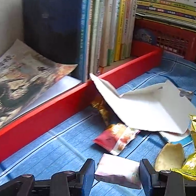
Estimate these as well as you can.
The depth of the folded white paper at (151,107) is fifteen inches.
The straight-line distance between the pale peel at (170,156) and the red snack packet at (117,137) is three inches.
Of the red snack packet at (117,137) and the pink-and-white wrapper at (119,169), the camera is farther from the red snack packet.
The camera is separated from the point at (90,102) by fifteen inches.
For the point at (123,113) versus the pale peel at (170,156), the deeper object is the point at (123,113).
Seen from the camera, the dark gold wrapper at (100,108) lies at a depth of thirteen inches.
Measured from the camera, the point at (135,110) is fourteen inches away.
The z-distance from the camera to the point at (29,64) is sixteen inches.
